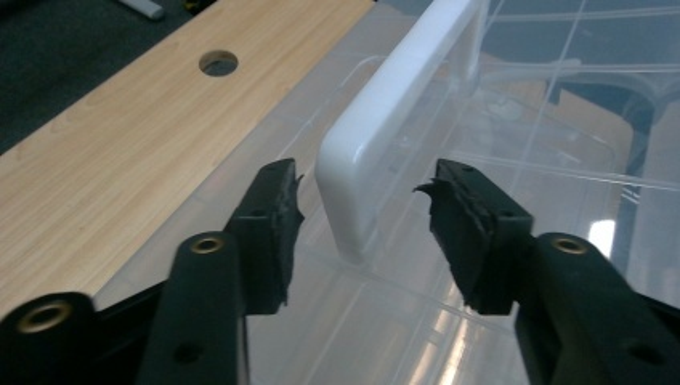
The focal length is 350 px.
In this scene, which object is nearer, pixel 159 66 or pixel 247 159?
pixel 247 159

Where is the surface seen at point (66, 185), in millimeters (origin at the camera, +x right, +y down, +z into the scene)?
(-276, -8, 349)

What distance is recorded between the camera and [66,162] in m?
0.360

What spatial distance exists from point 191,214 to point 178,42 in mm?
255

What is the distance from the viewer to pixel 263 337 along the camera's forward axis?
30.2cm

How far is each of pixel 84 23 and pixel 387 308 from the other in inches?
65.15

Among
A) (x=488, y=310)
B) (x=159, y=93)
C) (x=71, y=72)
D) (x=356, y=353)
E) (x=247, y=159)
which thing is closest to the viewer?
(x=488, y=310)

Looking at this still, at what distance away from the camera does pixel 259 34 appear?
0.482 meters

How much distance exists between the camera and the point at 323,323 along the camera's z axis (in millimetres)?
313

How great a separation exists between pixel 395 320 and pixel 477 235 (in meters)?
0.263

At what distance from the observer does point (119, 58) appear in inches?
50.88

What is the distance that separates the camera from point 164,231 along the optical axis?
1.104ft

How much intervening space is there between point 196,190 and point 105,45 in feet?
4.360

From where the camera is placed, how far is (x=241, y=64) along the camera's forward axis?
451 millimetres

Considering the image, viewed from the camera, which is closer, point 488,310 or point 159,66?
point 488,310

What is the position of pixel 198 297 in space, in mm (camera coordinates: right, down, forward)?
(-24, 18, 59)

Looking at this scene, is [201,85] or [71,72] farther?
[71,72]

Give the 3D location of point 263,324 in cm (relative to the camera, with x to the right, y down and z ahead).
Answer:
(-6.7, 11.7, 30.7)

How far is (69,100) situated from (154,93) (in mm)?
1062

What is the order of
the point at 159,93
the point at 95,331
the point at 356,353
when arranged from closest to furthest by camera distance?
the point at 95,331 → the point at 356,353 → the point at 159,93

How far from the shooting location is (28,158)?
358mm

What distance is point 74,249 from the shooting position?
1.051 ft

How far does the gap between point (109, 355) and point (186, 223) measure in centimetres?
30.2
